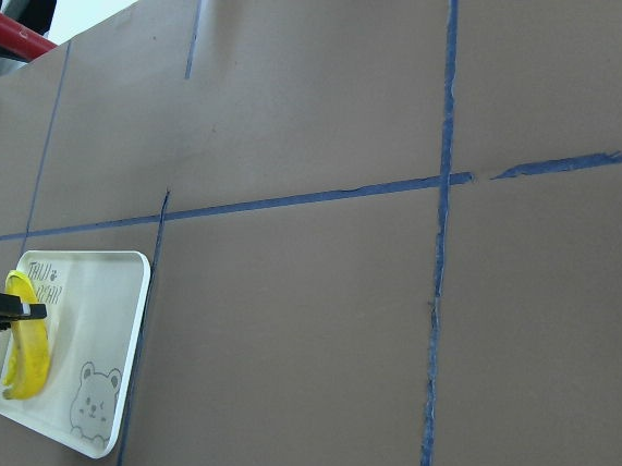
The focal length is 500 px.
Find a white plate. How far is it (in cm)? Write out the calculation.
Position in the image: (94, 293)
Opposite edges: (47, 436), (85, 251)
Size in the image = √((85 − 47)² + (436 − 251)²) = 189 px
Real size ≈ 27.0 cm
Depth = focal length × real size / size in the image = 500 × 27.0 / 189 = 71.4 cm
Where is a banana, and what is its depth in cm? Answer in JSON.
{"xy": [28, 362], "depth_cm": 72.3}
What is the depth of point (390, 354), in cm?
43.4
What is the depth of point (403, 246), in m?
0.451
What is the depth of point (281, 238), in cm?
54.0
